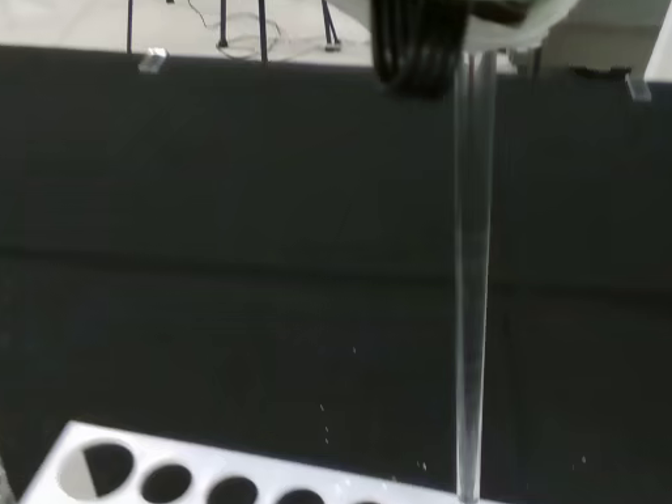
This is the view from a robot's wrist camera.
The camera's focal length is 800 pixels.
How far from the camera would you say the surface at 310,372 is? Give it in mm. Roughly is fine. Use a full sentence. The distance between the lens and the surface at 310,372 is 504 millimetres.
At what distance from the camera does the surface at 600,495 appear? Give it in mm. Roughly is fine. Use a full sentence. The distance between the lens and the surface at 600,495 is 435 millimetres.
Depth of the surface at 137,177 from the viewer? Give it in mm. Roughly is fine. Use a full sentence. Judging by eye, the surface at 137,177 is 672 millimetres from the camera.
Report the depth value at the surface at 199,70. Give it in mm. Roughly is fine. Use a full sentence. Judging by eye, the surface at 199,70 is 825 millimetres from the camera.
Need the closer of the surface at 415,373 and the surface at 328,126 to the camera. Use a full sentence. Out of the surface at 415,373 and the surface at 328,126, closest to the camera is the surface at 415,373.
